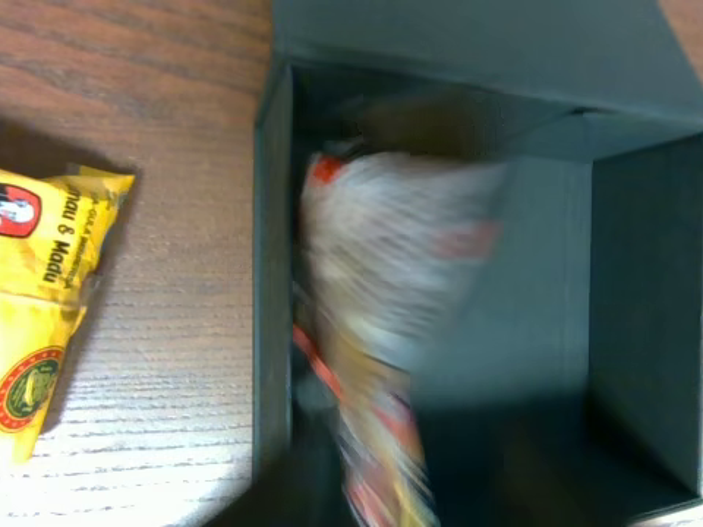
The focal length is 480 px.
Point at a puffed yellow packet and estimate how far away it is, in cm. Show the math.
Pixel: (24, 226)
Edge pixels: (9, 458), (36, 181)
Size in the image = √((36 − 9)² + (458 − 181)²) = 278 px
Real size ≈ 9.5 cm
Distance from the camera = focal length × real size ÷ size in the image = 480 × 9.5 ÷ 278 = 16.4 cm
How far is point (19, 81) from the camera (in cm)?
18.4
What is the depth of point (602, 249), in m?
0.28
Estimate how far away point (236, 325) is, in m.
0.22
